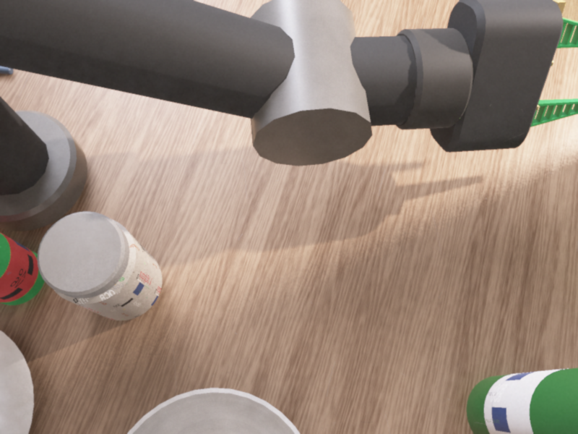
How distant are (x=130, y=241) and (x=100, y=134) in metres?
0.177

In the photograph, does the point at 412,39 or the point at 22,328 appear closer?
the point at 412,39

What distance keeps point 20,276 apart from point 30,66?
202 millimetres

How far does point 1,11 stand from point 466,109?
297mm

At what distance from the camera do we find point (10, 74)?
520 mm

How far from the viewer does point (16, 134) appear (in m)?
0.401

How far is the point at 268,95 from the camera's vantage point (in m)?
0.329

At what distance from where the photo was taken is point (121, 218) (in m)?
0.474

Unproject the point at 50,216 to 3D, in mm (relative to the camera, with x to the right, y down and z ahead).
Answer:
(-212, 0, 458)

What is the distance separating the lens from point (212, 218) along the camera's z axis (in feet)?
1.558

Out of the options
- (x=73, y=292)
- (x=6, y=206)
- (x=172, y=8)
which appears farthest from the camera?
(x=6, y=206)

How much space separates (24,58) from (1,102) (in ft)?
0.437

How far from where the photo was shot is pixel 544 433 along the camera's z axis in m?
0.296

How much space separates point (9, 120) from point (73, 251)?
0.122 meters

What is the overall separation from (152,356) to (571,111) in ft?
1.321

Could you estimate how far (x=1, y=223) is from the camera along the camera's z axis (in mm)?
443

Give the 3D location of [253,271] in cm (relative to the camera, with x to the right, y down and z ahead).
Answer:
(-3.1, 4.9, 45.9)

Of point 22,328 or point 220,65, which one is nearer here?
point 220,65

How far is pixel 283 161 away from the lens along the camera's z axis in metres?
0.382

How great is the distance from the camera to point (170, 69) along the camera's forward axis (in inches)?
11.71

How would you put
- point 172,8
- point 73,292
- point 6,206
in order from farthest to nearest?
point 6,206
point 73,292
point 172,8

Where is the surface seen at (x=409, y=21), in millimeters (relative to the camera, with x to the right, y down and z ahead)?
(128, -208, 549)

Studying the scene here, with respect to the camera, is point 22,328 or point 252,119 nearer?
point 252,119
